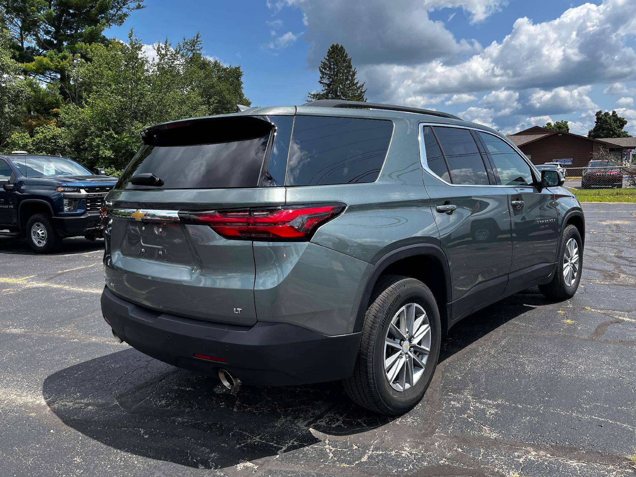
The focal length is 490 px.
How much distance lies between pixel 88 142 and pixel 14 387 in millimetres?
18338

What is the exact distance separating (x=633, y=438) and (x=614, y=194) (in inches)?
951

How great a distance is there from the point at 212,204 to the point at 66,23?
40964 millimetres

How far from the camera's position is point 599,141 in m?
55.3

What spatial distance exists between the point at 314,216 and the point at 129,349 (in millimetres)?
2639

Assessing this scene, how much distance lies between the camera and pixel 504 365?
372 cm

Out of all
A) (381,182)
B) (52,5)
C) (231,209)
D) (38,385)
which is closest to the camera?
(231,209)

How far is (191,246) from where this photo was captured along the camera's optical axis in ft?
8.37

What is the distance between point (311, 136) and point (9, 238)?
39.8 feet

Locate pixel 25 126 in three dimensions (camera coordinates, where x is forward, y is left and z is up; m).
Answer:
(29.84, 17.96, 6.88)

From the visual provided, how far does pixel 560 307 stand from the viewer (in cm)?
526

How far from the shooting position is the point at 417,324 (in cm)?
306

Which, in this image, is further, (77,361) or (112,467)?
(77,361)

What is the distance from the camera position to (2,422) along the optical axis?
3.03 meters

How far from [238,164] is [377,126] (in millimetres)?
1028

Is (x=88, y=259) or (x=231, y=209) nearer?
(x=231, y=209)

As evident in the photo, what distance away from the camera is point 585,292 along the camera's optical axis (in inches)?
232

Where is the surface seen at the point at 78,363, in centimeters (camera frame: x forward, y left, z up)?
(396, 195, -102)

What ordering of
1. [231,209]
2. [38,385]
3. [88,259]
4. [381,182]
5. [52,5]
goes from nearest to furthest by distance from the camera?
[231,209] < [381,182] < [38,385] < [88,259] < [52,5]

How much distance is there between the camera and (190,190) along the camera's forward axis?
2.61m

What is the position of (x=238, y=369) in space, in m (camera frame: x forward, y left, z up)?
(2.43, 0.40, -0.65)

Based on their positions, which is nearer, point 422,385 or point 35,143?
point 422,385

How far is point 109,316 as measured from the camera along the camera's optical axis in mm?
3116
